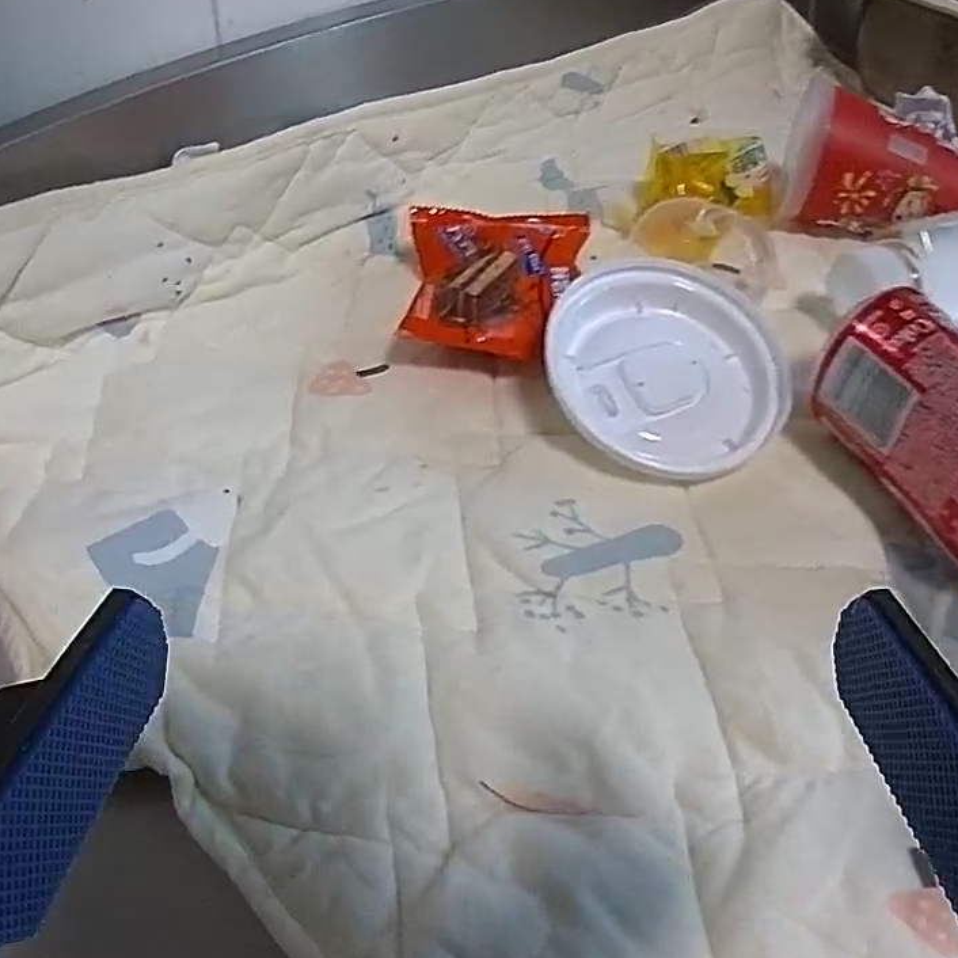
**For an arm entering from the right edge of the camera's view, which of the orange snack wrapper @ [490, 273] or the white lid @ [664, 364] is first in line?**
the white lid

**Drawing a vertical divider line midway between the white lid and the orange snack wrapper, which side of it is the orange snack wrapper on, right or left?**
left

